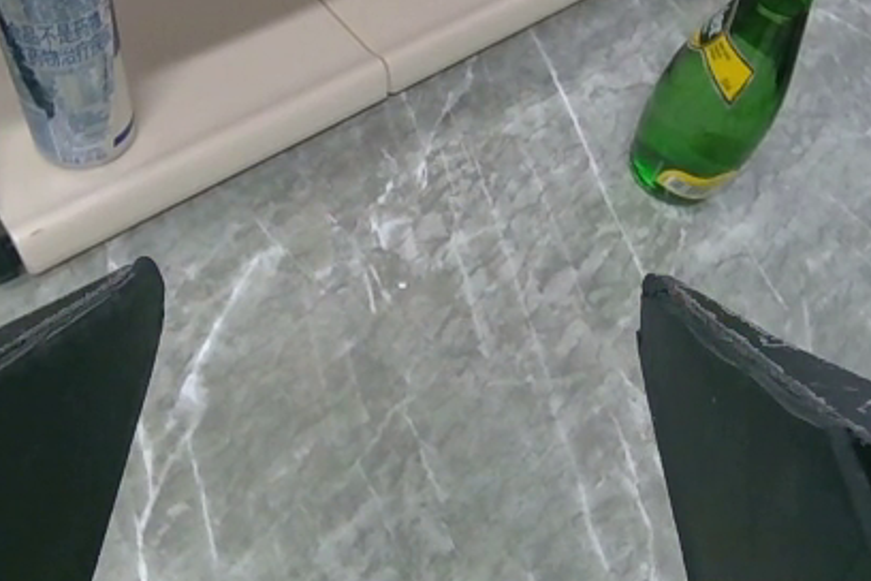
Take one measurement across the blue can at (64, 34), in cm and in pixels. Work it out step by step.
True size ≈ 4.9 cm
Opposite edges: (6, 54), (113, 18)
Size in the image = √((113 − 6)² + (54 − 18)²) = 113 px
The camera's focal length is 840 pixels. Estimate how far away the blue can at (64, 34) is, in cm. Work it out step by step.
Depth = focal length × true size / size in the image = 840 × 4.9 / 113 = 36.4 cm
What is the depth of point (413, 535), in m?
0.382
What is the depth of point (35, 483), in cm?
10.4
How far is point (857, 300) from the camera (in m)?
0.496
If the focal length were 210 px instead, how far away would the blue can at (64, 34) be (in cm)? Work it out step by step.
Depth = focal length × true size / size in the image = 210 × 4.9 / 113 = 9.1 cm
